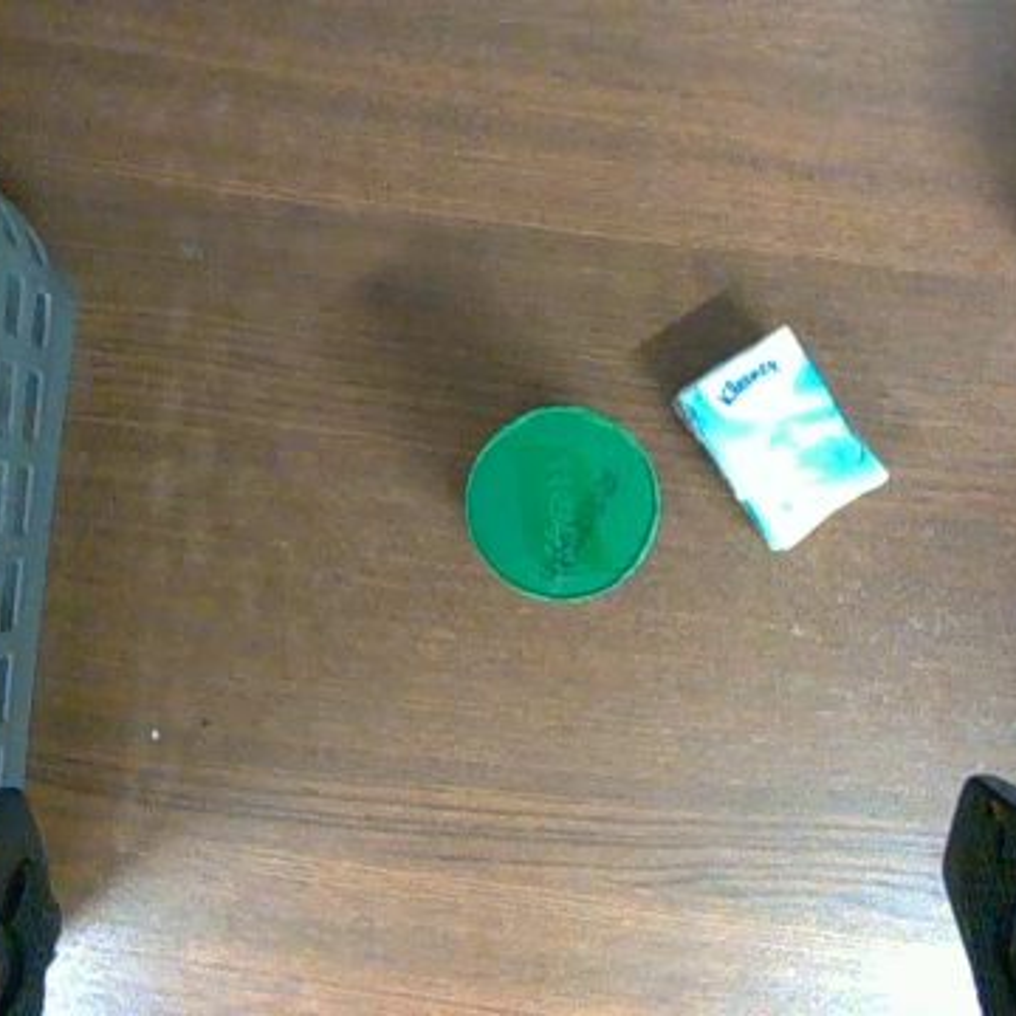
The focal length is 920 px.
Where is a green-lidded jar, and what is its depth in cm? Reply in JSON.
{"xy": [565, 495], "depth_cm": 31.1}
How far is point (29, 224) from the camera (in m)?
0.404
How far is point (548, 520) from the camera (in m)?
0.311
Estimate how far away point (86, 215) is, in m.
0.404
